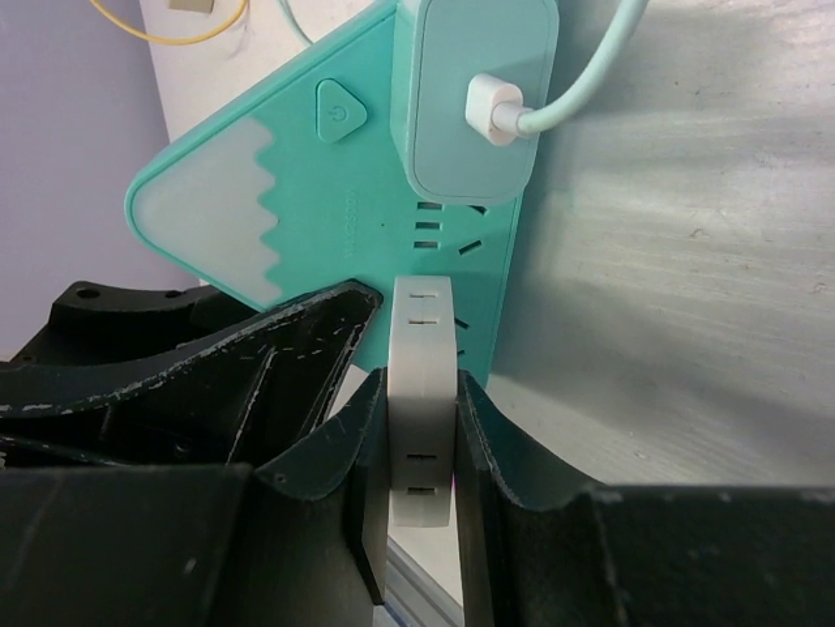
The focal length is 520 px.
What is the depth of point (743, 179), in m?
0.120
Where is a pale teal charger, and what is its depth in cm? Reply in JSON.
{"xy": [463, 92], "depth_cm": 11.8}
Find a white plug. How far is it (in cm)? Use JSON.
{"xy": [423, 392], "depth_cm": 11.9}
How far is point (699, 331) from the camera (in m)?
0.138
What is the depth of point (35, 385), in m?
0.154
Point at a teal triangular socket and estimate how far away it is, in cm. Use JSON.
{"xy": [248, 183], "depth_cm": 14.3}
